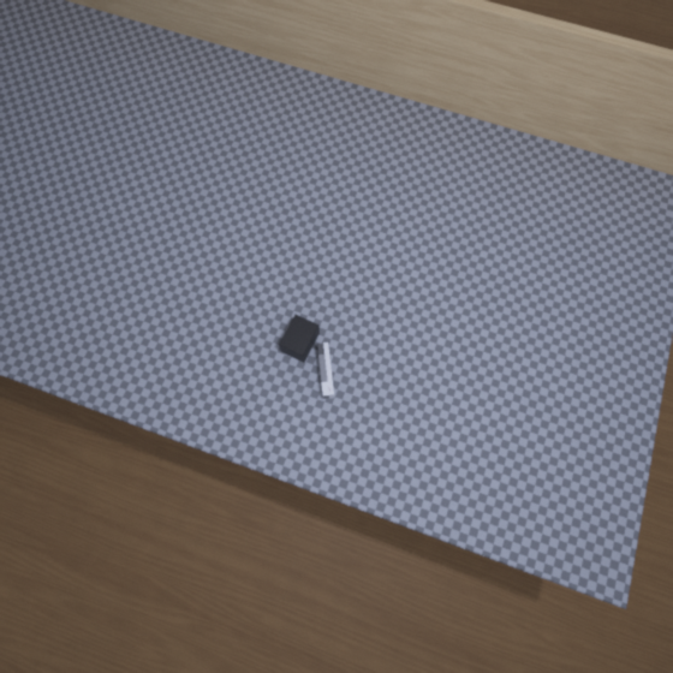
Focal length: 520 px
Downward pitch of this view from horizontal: 72 degrees
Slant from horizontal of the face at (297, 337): 0 degrees
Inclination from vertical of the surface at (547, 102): 0 degrees
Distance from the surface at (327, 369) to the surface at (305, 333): 72 mm
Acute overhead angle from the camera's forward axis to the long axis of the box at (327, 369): 7 degrees
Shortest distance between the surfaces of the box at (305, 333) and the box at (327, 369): 9 mm
